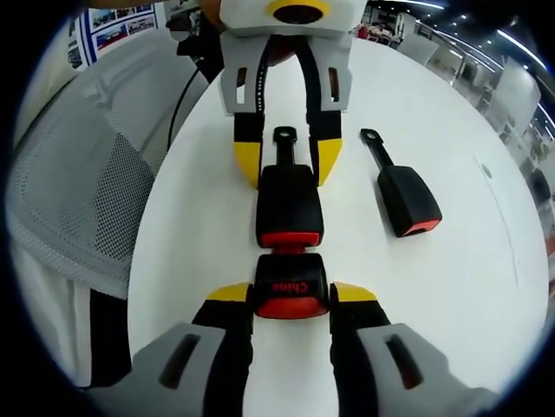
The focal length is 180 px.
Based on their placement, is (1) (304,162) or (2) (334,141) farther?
(1) (304,162)

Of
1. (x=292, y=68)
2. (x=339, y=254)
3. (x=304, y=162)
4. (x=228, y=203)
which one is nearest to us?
(x=339, y=254)

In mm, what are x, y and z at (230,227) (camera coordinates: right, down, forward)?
(-48, 17, 163)

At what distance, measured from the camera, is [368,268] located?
143 millimetres

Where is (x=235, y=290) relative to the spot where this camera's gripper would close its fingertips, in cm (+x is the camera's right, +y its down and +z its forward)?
(-3.1, -1.6, -3.2)

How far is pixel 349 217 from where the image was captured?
0.17 m

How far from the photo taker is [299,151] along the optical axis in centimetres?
21.0

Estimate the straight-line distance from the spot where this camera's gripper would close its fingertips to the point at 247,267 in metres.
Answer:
0.04

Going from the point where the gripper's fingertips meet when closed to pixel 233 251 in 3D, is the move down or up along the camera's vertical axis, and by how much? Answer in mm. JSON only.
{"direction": "up", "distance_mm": 25}

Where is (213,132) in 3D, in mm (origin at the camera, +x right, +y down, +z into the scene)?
(-99, -108, 234)

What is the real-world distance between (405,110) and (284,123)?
0.29 m

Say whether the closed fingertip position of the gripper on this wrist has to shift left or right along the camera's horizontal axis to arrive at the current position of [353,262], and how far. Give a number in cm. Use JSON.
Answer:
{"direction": "right", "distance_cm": 5.6}

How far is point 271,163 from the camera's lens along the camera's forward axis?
199 mm

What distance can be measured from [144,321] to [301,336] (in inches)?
5.65

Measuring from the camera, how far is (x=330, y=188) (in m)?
0.18

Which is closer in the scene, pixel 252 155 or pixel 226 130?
pixel 252 155

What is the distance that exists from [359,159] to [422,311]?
0.19m

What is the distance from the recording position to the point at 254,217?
168 mm

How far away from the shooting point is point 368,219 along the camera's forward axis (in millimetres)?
167

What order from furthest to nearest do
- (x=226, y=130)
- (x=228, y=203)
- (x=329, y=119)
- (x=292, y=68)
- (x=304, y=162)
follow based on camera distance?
(x=292, y=68), (x=226, y=130), (x=304, y=162), (x=228, y=203), (x=329, y=119)

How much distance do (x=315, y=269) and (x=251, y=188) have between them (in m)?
0.11

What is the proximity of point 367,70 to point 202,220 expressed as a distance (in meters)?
0.62

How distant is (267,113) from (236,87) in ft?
0.54

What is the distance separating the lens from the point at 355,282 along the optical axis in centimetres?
13.7

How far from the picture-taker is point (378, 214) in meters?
0.17

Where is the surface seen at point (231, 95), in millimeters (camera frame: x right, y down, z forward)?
(-36, -78, 107)

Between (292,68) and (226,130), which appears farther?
(292,68)
